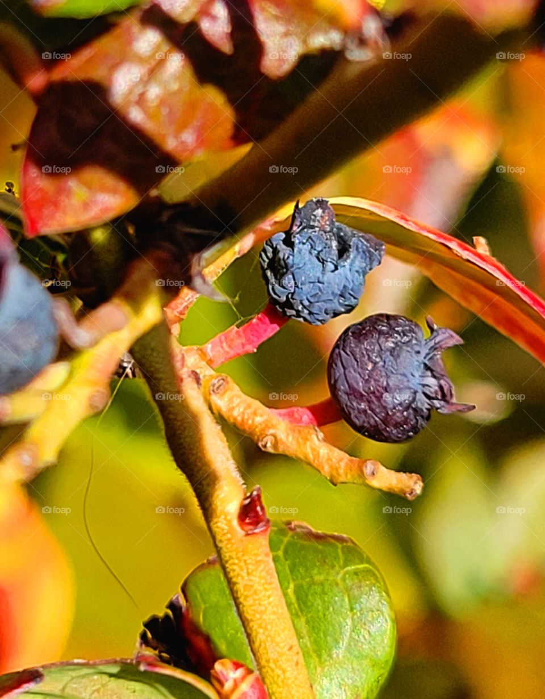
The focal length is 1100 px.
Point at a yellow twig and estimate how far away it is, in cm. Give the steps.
Position in the image: (296, 436)
Edge pixels: (187, 356), (411, 499)
Size in pixels = √((411 - 187)² + (499 - 356)²) = 266 px
Actual size ≈ 2.0 cm
Depth = focal length × actual size / size in pixels = 1100 × 2.0 / 266 = 8.3 cm
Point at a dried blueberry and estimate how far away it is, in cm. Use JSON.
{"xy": [390, 376], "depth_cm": 8.4}
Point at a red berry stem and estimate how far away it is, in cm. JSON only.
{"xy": [244, 337], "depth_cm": 8.6}
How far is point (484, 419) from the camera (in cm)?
10.0
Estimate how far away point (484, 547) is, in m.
0.100
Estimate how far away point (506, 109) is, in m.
0.097
